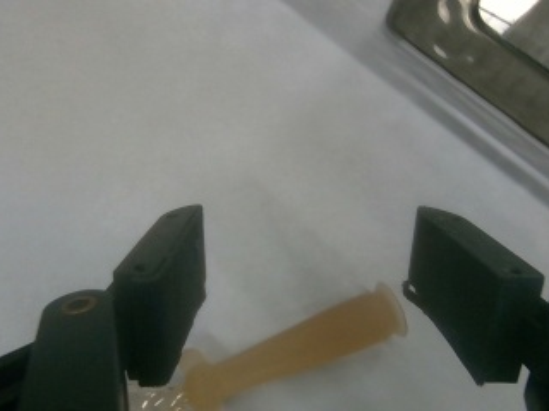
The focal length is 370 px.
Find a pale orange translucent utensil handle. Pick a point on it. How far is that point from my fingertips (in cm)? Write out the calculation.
Where the fingertips would meet: at (303, 227), depth ≈ 11.2 cm
Pale orange translucent utensil handle: at (355, 322), depth ≈ 14.5 cm
Ahead = object depth − fingertip depth = 14.5 − 11.2 = 3.3 cm
Right of the fingertips ≈ 2.3 cm
Down from the fingertips ≈ 3.9 cm
Straight-line distance = √(ahead² + right² + down²) = √(3.3² + 2.3² + 3.9²) = 5.6 cm
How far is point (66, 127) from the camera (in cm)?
16.4
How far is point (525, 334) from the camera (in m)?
0.067
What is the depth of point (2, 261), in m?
0.146
